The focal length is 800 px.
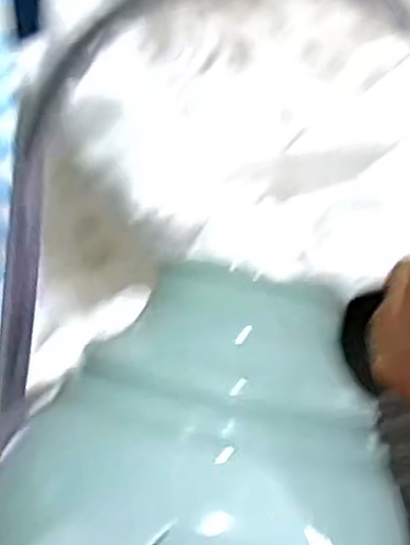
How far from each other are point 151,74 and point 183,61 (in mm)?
61

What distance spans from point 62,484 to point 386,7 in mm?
438

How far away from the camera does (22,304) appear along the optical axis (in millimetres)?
295

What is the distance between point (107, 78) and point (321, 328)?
269mm

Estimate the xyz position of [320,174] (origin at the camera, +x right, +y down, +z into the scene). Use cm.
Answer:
(7.6, -6.5, 53.5)

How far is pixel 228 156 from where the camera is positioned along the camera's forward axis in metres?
0.564

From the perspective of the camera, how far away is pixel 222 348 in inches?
10.00

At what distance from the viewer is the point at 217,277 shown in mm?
268

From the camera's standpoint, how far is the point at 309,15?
0.570 m

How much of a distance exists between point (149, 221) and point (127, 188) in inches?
0.99

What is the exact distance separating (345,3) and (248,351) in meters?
0.385

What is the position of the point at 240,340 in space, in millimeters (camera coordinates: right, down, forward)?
(11, 22, 258)

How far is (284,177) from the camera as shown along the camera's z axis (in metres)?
0.538

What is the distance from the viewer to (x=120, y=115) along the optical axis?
18.73 inches

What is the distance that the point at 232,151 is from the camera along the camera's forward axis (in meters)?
0.566

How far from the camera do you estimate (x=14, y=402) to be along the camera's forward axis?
0.994 feet

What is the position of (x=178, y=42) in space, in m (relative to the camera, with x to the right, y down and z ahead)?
(-0.018, -0.160, 0.554)

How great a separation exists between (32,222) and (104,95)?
0.663ft
